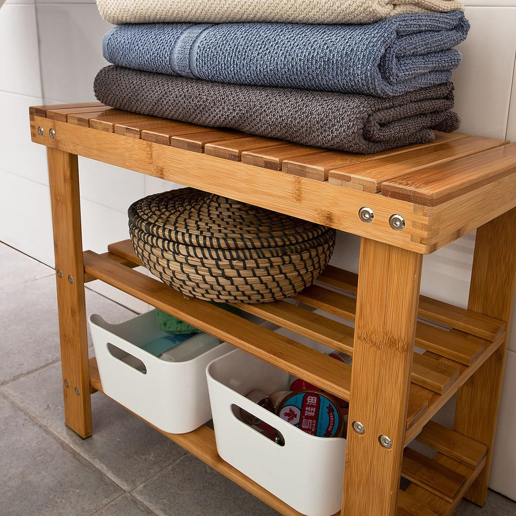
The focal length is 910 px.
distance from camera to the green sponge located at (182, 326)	120.8cm
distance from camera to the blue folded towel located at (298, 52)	89.0cm
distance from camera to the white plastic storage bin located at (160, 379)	109.7cm
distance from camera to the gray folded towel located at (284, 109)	90.9cm
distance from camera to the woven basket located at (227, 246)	100.6cm
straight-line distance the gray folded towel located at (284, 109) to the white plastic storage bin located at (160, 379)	37.9cm
